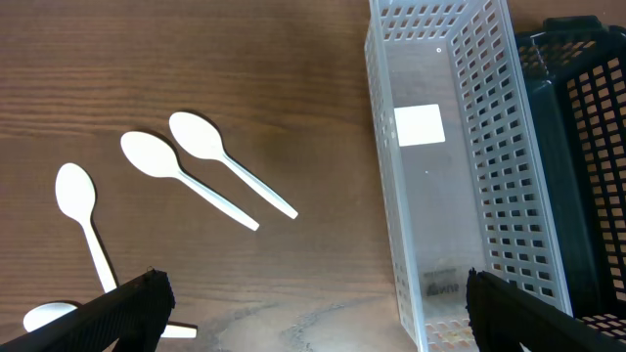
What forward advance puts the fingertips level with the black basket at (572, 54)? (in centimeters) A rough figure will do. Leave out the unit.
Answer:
28
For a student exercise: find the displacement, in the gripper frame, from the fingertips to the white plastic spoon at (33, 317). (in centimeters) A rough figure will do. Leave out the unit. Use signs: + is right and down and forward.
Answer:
(-28, 19, 15)
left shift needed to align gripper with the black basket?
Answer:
Nope.
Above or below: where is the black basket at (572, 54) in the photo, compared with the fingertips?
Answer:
Above.
